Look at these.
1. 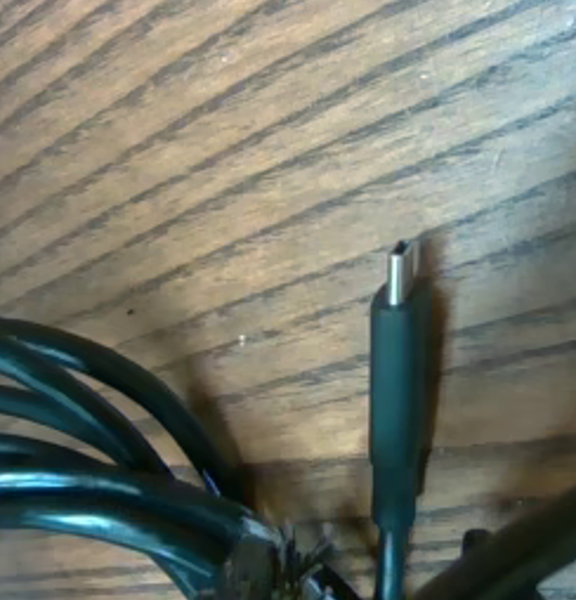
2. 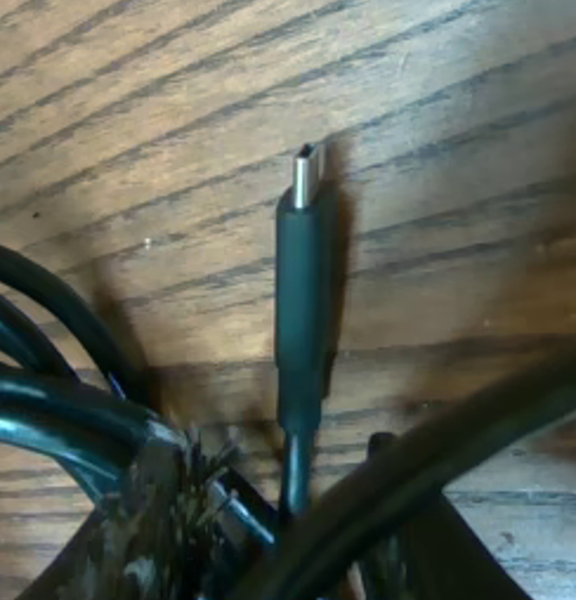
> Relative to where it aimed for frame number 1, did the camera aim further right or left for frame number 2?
right
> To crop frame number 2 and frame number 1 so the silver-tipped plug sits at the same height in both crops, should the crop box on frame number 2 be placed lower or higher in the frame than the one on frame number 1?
higher
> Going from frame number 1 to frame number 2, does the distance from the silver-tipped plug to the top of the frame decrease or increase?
decrease
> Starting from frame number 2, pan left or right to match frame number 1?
left
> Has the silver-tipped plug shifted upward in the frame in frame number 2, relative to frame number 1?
yes
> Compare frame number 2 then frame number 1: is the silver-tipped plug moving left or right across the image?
right
